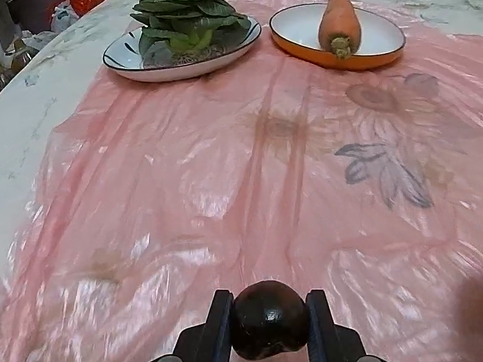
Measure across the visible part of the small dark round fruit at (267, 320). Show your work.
True size ~ 2.5 cm
Edge pixels: (258, 282), (275, 354)
Size in the image = sqrt((275 - 258)**2 + (354 - 282)**2) = 74 px
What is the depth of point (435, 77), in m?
0.328
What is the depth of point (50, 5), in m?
1.259
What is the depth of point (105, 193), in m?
0.218
